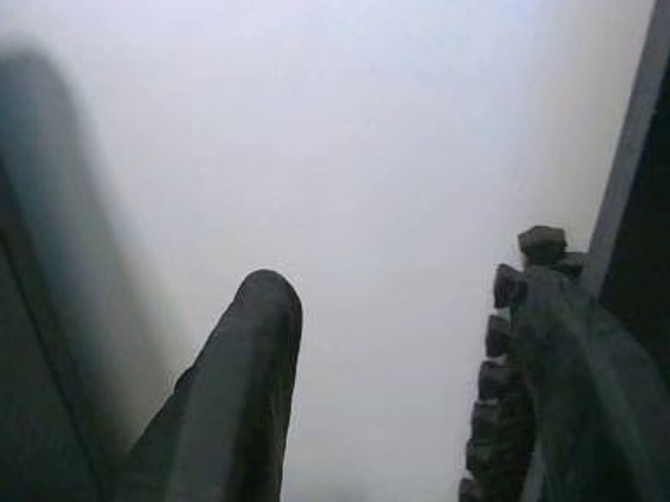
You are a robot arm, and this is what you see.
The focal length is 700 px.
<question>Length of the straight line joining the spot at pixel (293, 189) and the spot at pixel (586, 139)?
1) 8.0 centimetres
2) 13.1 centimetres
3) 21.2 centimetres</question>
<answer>3) 21.2 centimetres</answer>
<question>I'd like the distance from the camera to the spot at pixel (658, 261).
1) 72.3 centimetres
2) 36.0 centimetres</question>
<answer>2) 36.0 centimetres</answer>
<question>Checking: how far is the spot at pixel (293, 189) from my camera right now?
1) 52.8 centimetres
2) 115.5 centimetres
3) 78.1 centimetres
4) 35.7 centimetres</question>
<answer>1) 52.8 centimetres</answer>
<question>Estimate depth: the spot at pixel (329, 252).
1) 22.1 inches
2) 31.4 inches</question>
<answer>1) 22.1 inches</answer>
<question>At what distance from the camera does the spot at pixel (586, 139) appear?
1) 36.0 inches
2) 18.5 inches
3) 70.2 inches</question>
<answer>2) 18.5 inches</answer>
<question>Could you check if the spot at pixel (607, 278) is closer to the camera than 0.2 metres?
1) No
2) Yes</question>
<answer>1) No</answer>
